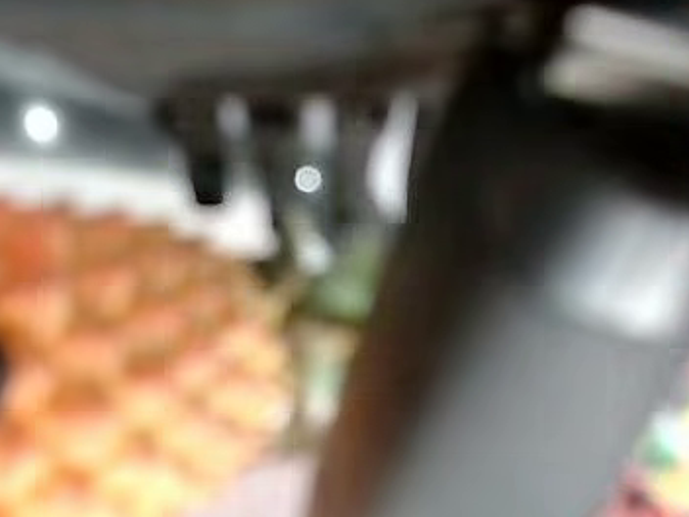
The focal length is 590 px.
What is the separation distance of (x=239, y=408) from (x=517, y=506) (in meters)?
0.105

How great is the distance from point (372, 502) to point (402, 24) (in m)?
0.059

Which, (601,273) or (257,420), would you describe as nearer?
(601,273)

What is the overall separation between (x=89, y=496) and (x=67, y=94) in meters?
0.159

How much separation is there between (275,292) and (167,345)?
0.056 meters

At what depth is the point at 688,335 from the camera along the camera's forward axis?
5.5cm

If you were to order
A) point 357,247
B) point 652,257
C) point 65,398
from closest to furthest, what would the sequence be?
point 652,257
point 65,398
point 357,247

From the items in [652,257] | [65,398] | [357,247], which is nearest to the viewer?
[652,257]

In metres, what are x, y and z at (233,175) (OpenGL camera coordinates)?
(-0.030, 0.022, -0.159)

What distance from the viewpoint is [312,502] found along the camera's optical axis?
0.094m

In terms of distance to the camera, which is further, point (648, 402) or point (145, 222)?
point (145, 222)

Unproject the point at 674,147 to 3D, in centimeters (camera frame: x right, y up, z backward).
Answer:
(2.8, 0.9, -5.2)

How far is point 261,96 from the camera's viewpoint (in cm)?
8.2

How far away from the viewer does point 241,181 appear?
170mm

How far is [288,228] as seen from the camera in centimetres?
18.6

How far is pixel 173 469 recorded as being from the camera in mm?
147

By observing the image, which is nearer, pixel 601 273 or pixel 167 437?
pixel 601 273

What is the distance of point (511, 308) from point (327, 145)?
0.109 metres

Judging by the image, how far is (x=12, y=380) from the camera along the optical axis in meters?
0.126

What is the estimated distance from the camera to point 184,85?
0.078m

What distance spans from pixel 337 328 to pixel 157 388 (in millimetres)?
74

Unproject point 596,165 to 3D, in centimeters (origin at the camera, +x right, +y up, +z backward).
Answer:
(2.1, 0.8, -5.1)

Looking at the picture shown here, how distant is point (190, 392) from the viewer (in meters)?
0.149
